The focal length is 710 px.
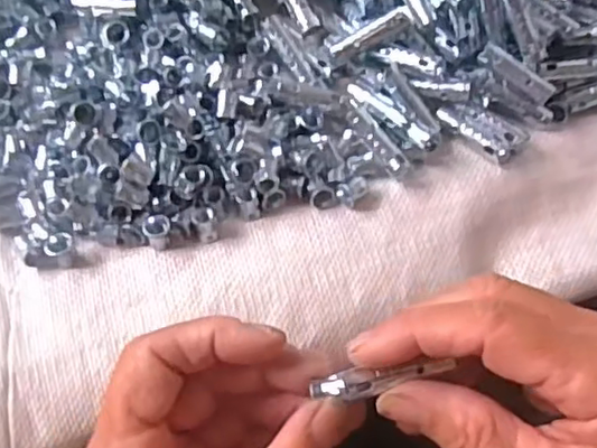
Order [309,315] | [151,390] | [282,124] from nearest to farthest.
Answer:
[151,390] < [309,315] < [282,124]

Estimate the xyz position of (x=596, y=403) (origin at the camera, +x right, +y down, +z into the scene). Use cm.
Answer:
(8.6, 5.2, 20.2)

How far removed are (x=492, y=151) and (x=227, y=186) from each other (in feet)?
0.41

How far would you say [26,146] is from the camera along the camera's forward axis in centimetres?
32.4

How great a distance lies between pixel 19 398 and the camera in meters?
0.28

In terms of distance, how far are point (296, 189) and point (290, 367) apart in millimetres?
100

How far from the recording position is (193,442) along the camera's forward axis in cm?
24.6

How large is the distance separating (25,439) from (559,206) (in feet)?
0.84

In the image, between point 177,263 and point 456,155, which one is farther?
point 456,155

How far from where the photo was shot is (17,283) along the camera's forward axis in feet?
0.99

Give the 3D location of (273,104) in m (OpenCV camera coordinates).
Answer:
(-0.012, -0.057, 0.337)

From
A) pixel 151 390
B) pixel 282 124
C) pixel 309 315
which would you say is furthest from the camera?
pixel 282 124

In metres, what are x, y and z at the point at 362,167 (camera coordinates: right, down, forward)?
(0.029, -0.026, 0.326)

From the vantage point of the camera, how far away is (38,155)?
0.32 meters

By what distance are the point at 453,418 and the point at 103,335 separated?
0.15 meters

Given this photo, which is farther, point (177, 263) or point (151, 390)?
point (177, 263)

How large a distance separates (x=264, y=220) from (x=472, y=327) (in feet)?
0.42

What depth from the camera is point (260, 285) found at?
0.991 ft

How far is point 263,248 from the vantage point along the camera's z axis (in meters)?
0.31

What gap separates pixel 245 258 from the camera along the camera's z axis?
307 millimetres

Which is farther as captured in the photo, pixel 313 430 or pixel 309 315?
pixel 309 315

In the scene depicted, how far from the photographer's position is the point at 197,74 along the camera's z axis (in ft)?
1.08

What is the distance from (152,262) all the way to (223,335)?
0.09 meters
